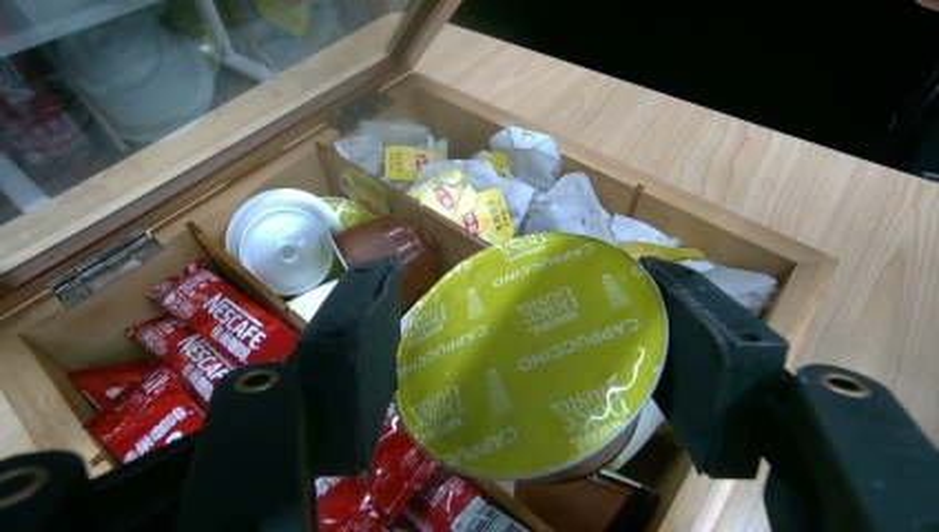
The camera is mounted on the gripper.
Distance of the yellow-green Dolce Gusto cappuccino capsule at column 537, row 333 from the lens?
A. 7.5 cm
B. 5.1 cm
A.
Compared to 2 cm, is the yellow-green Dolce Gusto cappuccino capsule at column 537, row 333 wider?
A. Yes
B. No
A.
